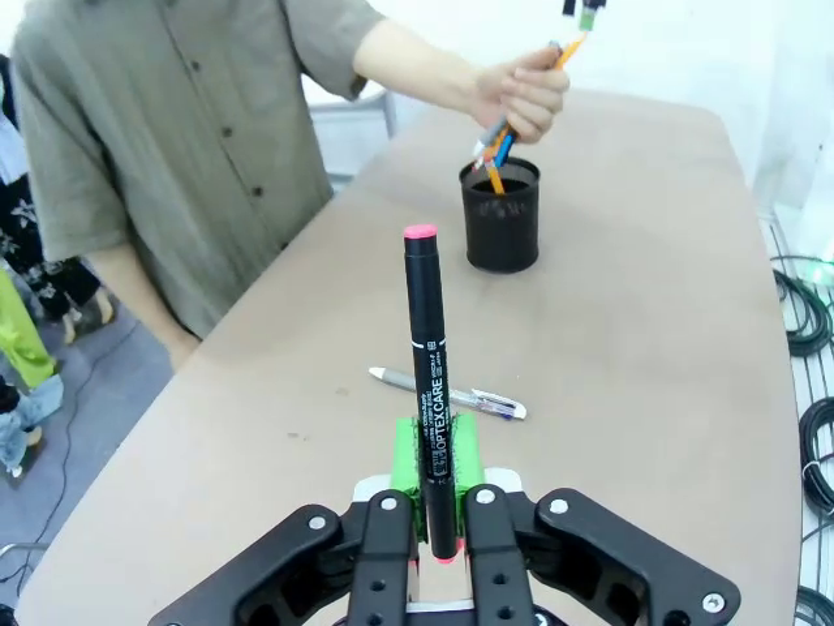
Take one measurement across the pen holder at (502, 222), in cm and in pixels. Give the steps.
Actual span ≈ 7.2 cm
Edge pixels: (466, 219), (537, 212)
Span in pixels = √((537 - 466)² + (219 - 212)²) = 71 px
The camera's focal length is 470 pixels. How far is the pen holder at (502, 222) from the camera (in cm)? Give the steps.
Depth = focal length · actual span / span in pixels = 470 · 7.2 / 71 = 47.7 cm
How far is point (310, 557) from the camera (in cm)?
8.7
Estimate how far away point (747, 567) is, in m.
0.24
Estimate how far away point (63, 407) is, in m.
1.62
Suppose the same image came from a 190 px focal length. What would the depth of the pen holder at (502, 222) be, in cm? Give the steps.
Depth = focal length · actual span / span in pixels = 190 · 7.2 / 71 = 19.3 cm
